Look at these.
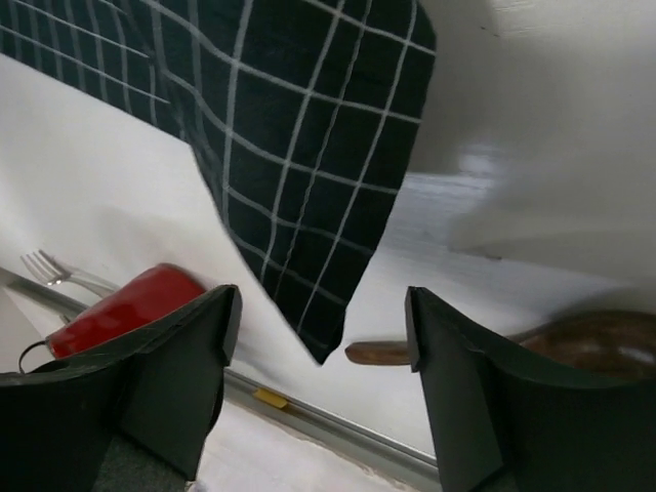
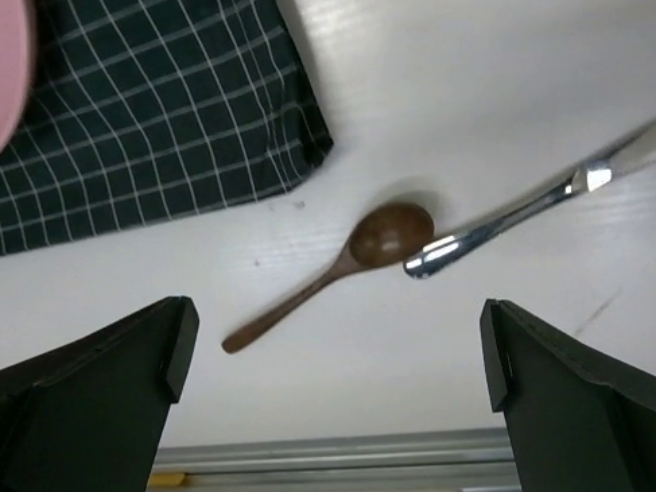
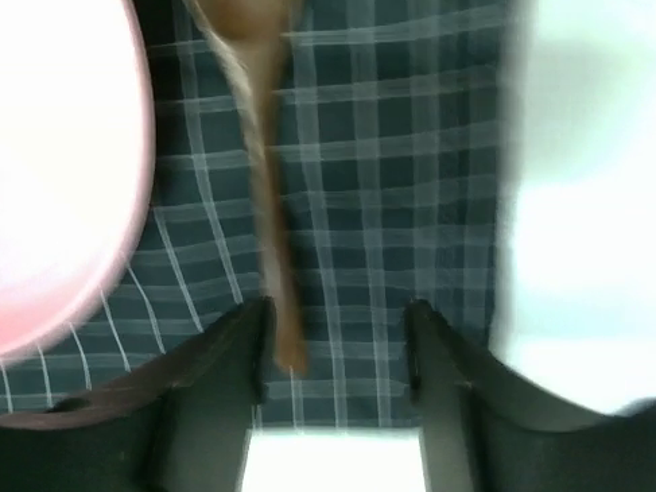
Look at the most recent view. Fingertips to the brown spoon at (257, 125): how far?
around 6.0 cm
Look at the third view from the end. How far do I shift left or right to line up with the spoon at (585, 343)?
right by 8.9 cm
